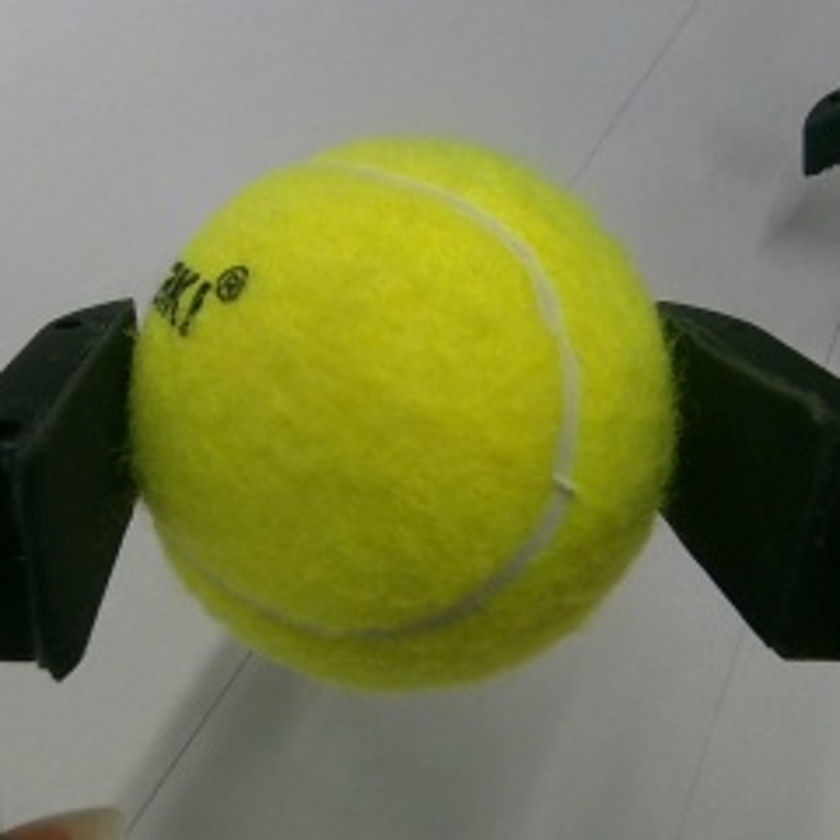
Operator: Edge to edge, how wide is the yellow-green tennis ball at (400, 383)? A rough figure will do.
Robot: About 5 centimetres
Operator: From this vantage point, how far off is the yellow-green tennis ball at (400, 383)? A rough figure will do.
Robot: About 6 centimetres
